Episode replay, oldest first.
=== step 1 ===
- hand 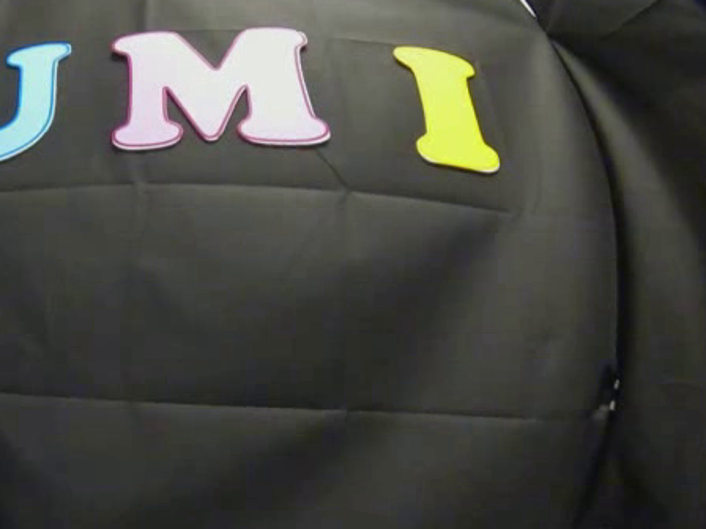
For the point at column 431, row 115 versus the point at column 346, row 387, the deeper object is the point at column 431, row 115.
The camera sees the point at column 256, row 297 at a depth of 752 mm.
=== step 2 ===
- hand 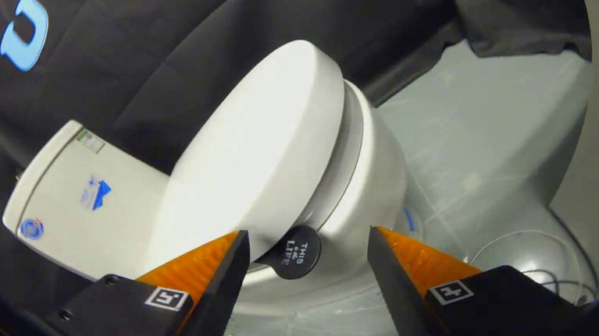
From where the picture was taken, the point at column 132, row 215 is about 397 mm away.
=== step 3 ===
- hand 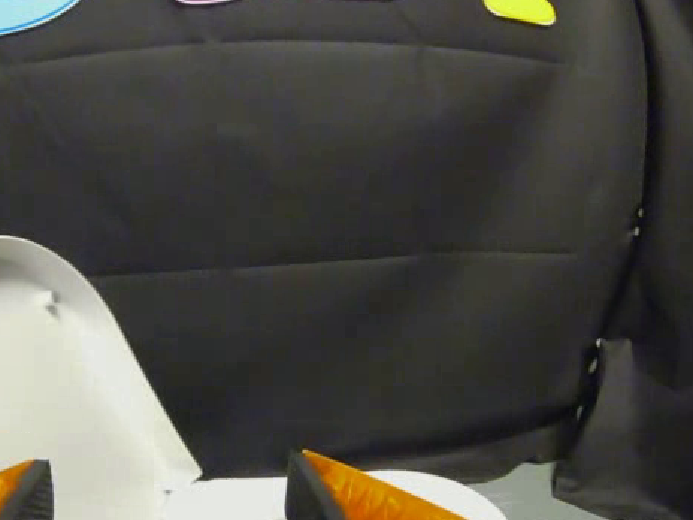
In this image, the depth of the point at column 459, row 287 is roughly 852 mm.
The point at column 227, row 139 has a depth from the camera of 664 mm.
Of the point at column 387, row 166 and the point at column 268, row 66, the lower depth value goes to the point at column 268, row 66.
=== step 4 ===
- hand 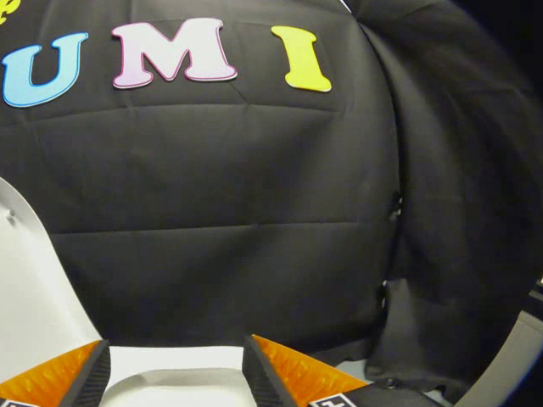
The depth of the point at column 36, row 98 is 536 mm.
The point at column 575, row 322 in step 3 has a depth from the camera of 972 mm.
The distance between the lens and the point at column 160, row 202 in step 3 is 664 mm.
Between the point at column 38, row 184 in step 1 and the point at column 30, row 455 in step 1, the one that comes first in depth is the point at column 30, row 455 in step 1.
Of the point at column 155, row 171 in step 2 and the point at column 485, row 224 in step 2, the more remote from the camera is the point at column 155, row 171 in step 2.
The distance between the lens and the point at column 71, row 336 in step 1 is 664 mm.
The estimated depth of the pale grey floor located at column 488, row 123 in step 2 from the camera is 479 mm.
